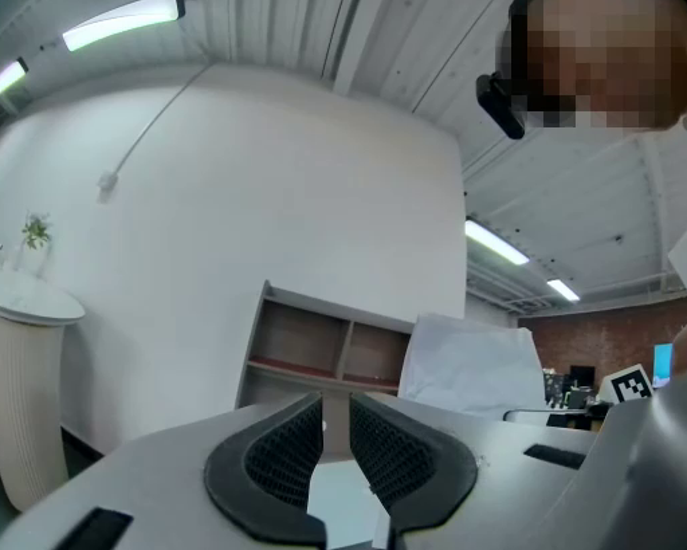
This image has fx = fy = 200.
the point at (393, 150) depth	112 centimeters
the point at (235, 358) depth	64 centimeters
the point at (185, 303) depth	63 centimeters
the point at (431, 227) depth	106 centimeters
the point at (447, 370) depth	25 centimeters
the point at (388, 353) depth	81 centimeters
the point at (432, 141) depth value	128 centimeters
